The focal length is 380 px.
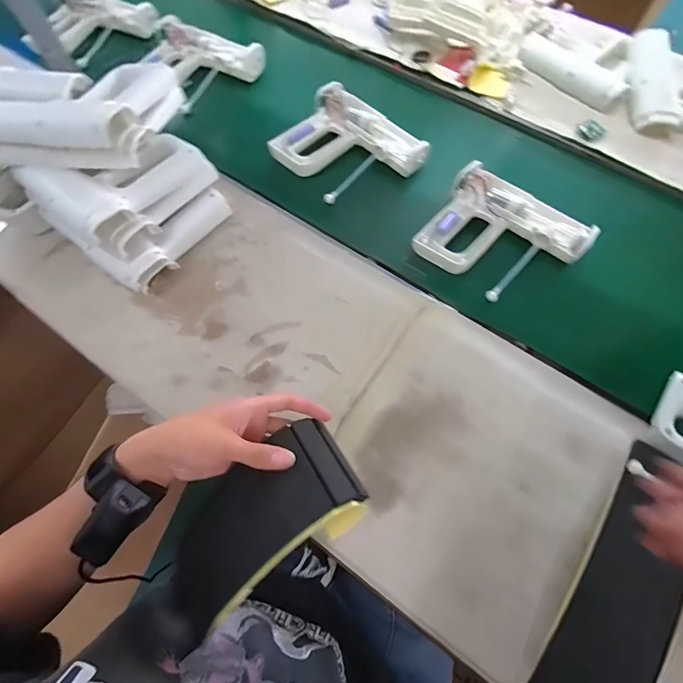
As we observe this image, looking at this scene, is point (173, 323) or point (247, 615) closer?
point (247, 615)

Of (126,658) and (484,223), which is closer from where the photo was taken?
(126,658)

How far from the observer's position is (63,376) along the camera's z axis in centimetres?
116.6

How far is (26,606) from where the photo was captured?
0.332 m

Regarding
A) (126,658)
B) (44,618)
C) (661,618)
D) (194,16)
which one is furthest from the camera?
(194,16)

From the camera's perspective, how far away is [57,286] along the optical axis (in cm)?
56.5

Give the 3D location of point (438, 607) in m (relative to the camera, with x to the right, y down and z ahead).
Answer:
(0.099, 0.272, 0.386)

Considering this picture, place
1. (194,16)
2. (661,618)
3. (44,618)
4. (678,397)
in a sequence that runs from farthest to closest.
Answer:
(194,16)
(678,397)
(661,618)
(44,618)

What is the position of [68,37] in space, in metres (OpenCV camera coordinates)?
(-0.549, -0.611, 0.758)

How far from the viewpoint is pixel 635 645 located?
0.391 metres

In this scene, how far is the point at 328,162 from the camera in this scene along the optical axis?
2.097 ft

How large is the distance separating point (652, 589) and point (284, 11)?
3.787 ft

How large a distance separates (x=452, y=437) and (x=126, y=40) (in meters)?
1.012

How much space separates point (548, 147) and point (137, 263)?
0.711m

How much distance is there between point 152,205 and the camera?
0.495 metres

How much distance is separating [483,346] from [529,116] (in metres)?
0.472

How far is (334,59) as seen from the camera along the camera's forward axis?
0.780m

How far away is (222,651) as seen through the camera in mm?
338

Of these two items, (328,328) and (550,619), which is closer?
(550,619)

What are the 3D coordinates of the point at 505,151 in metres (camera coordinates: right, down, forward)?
(0.298, -0.345, 0.687)

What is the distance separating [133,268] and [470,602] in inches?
22.05

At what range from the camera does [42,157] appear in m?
0.483

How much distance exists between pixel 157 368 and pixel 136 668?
0.321m
